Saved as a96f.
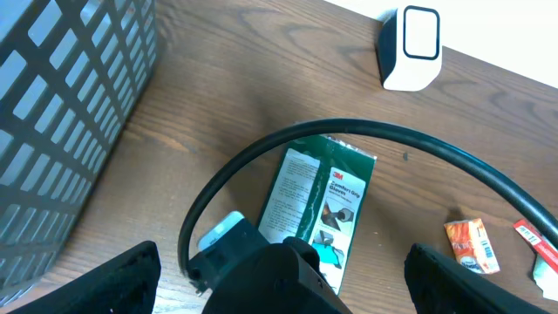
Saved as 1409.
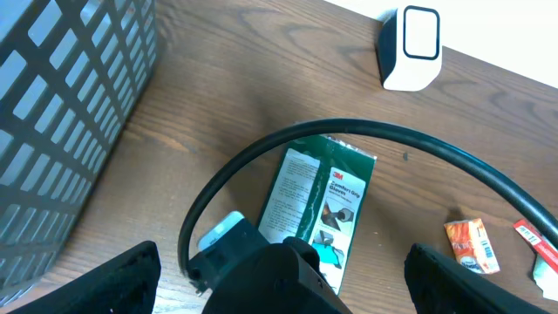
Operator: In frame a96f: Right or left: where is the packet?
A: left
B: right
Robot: B
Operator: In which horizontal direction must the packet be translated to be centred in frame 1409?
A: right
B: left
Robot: B
